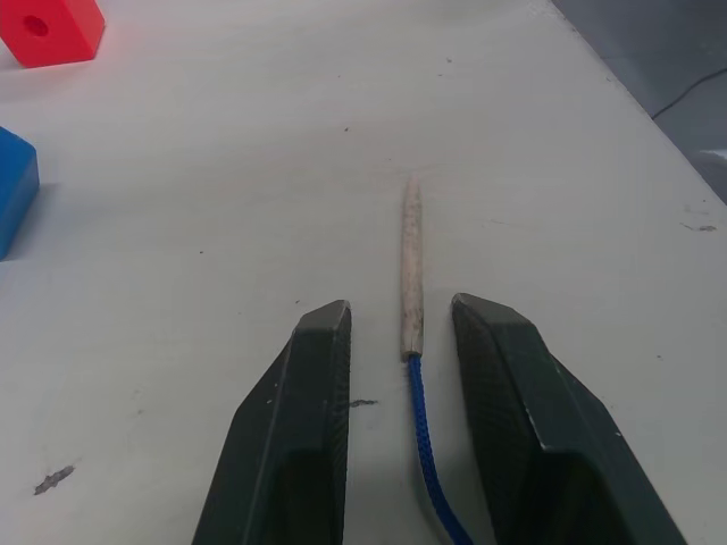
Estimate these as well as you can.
Prompt: does the camera sit more than 1 inch from the point at (658,450)
Answer yes or no.
Response: yes

Prompt: Give me the depth of the point at (454,445). Use inches. Answer in a sentence.
Response: It's roughly 3.4 inches from the lens.

Prompt: From where this photo was taken, how far away is the point at (500,240) (inches)? Answer in a sentence.
Response: Its depth is about 4.5 inches.

Prompt: What distance is there between the point at (351,441) and the point at (658,450) (inches)? Tell me briefly.
Response: Straight line: 2.3 inches.

Prompt: Work out how far the point at (351,441) is from the camera's viewpoint. Use inches. Tell me briefly.
Response: Estimated at 3.4 inches.

Prompt: how far away is the point at (327,259) from the camera in this shot
Use inches. Answer in a sentence.
Response: It's roughly 4.5 inches from the lens.

